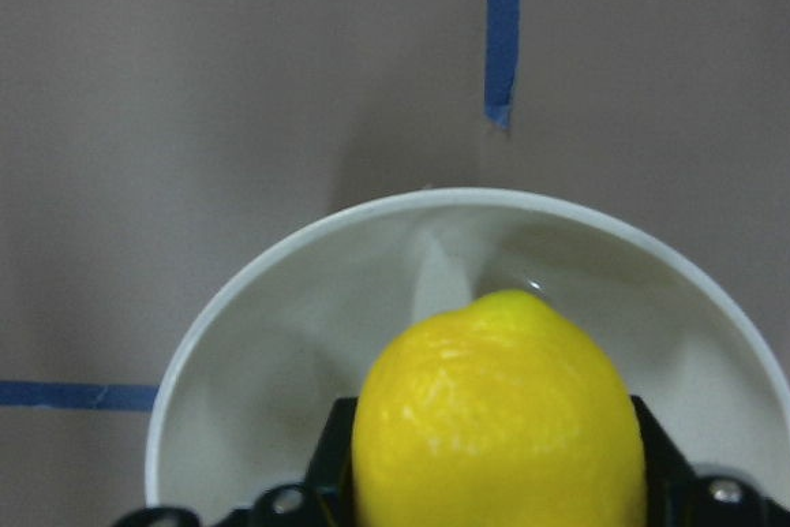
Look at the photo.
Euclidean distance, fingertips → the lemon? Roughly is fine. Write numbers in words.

Thirty-eight millimetres.

